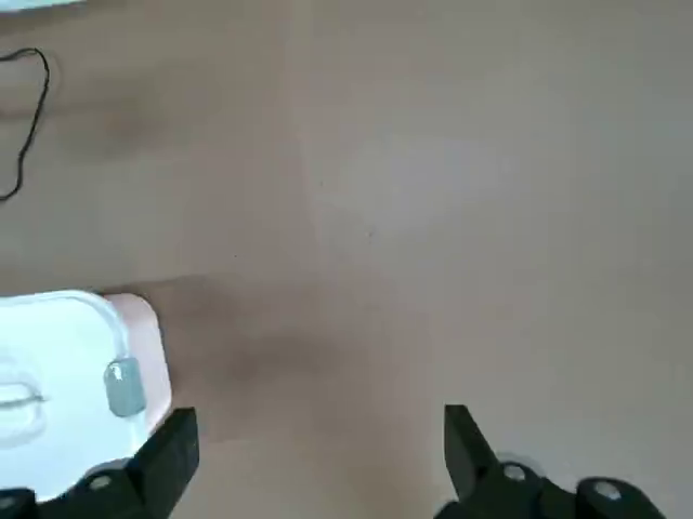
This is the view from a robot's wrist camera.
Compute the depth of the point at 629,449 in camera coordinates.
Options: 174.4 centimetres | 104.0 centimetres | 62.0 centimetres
62.0 centimetres
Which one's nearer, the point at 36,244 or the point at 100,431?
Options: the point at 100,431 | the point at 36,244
the point at 100,431
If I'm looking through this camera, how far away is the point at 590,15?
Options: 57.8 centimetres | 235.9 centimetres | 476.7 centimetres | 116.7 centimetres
57.8 centimetres
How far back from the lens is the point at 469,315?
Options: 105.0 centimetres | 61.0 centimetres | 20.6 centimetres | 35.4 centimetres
61.0 centimetres
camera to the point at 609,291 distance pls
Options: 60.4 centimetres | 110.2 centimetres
60.4 centimetres
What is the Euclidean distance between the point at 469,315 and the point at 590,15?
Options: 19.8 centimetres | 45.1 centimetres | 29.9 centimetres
45.1 centimetres
